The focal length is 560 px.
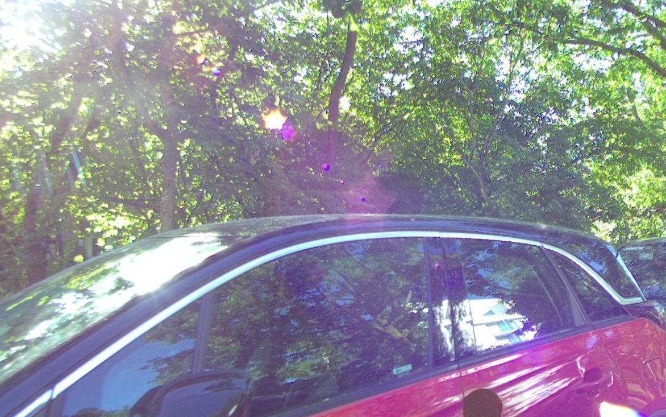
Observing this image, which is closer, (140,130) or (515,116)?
(140,130)

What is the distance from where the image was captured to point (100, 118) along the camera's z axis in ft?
31.6

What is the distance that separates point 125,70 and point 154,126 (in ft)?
2.26

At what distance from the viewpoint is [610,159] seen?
10197 millimetres

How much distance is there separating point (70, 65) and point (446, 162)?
27.7 ft

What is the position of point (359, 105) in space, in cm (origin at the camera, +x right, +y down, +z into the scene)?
(52, -185, 1061)

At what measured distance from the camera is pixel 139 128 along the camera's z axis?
333 inches

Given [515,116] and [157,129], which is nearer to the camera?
[157,129]

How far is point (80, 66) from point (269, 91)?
1.52 metres

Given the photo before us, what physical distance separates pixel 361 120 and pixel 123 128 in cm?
386

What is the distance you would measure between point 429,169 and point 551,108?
2964 mm

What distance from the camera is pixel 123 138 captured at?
888cm

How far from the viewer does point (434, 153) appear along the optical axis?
38.6 feet

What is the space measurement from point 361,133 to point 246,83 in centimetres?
618

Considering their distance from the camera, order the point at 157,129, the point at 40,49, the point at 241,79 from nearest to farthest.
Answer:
the point at 40,49, the point at 241,79, the point at 157,129

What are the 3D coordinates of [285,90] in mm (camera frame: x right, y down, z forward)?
(-472, -1171, 5977)

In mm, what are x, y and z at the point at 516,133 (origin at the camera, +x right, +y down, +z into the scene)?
(3369, -1324, 10036)

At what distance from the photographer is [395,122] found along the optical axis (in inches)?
423

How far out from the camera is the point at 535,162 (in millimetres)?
7735

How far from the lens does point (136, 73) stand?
484cm

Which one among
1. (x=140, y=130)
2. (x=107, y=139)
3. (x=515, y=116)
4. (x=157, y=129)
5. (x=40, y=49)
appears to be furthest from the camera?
(x=515, y=116)

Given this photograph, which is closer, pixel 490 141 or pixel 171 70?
pixel 171 70

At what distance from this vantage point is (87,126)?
1015 cm
